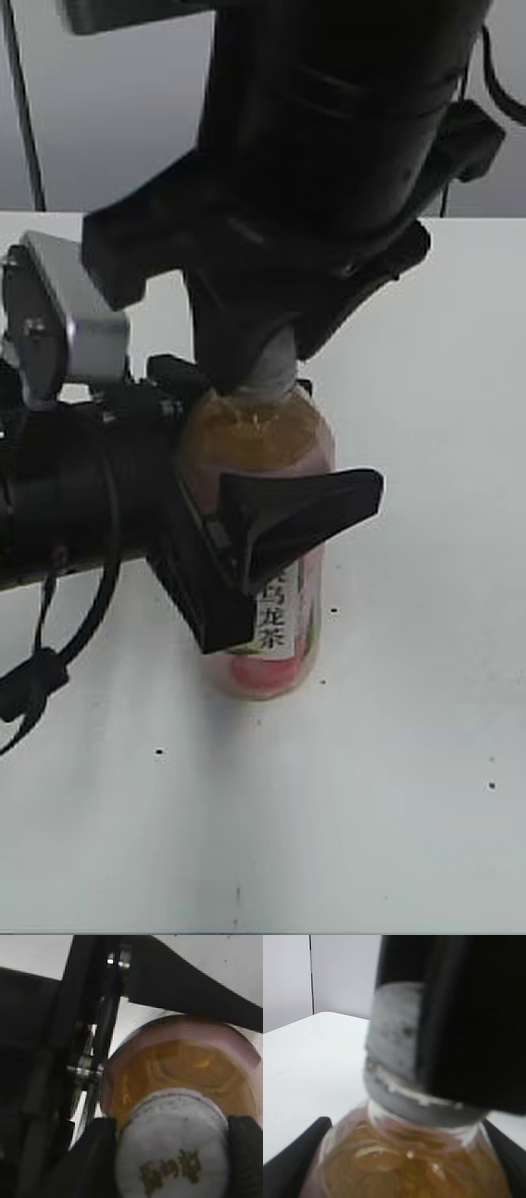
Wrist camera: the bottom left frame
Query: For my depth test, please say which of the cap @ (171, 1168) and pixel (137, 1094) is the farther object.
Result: pixel (137, 1094)
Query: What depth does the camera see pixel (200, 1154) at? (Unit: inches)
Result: approximately 4.1 in
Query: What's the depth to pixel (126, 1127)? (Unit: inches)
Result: approximately 4.4 in
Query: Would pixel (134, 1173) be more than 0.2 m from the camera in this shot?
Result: no
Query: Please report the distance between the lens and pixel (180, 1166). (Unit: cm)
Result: approximately 10.6 cm
